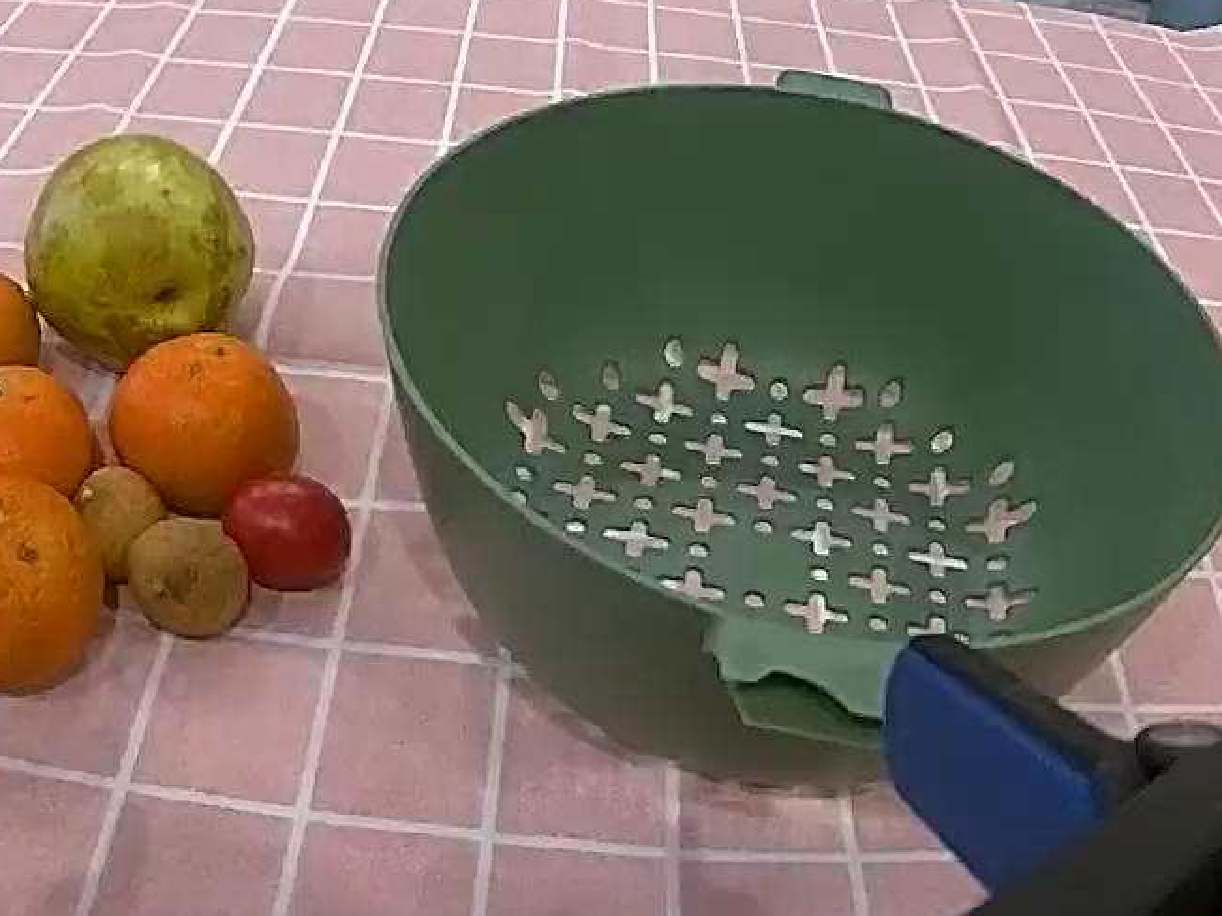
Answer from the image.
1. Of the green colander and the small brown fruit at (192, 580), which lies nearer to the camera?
the small brown fruit
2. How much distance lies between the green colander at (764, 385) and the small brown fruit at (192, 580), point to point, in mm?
177 mm
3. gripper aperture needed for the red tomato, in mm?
28 mm
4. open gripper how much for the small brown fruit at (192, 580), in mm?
27 mm
